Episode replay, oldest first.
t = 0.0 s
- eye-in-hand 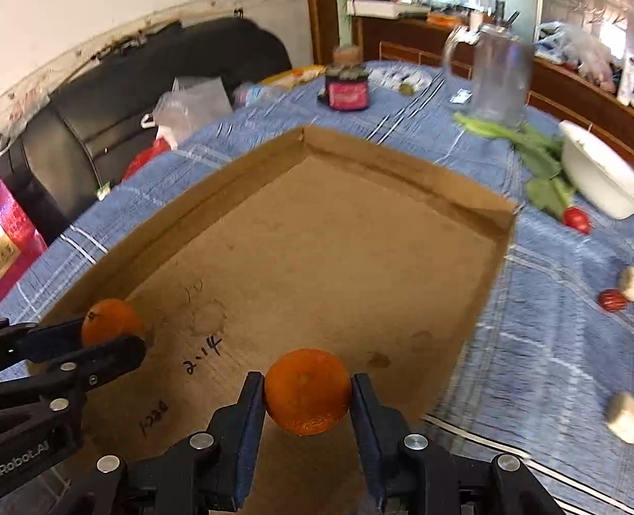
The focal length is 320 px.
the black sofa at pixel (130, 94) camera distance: 81 centimetres
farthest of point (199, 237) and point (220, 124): point (220, 124)
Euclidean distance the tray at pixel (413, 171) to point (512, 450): 21 centimetres
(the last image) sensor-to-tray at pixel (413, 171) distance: 24 centimetres
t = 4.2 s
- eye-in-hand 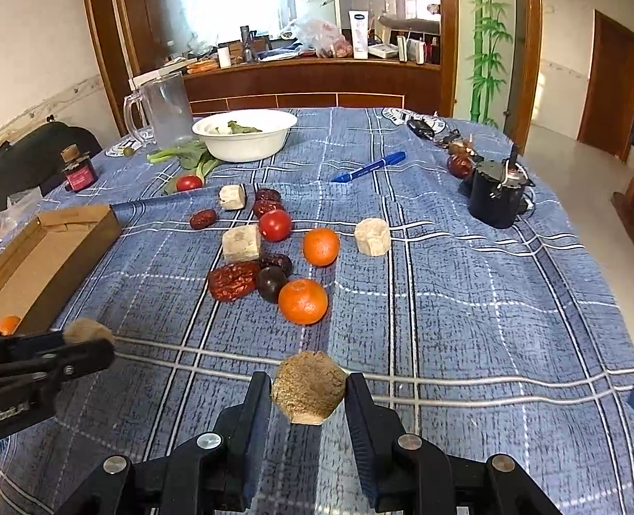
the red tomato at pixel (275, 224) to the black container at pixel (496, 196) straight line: 22 centimetres
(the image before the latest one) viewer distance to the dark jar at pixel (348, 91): 36 centimetres
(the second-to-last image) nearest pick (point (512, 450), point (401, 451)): point (401, 451)
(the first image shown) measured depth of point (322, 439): 13 centimetres
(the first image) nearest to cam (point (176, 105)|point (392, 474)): point (392, 474)
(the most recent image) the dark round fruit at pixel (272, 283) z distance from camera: 23 centimetres
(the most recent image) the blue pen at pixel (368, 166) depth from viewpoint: 39 centimetres
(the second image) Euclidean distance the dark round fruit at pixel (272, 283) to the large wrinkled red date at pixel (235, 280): 3 centimetres
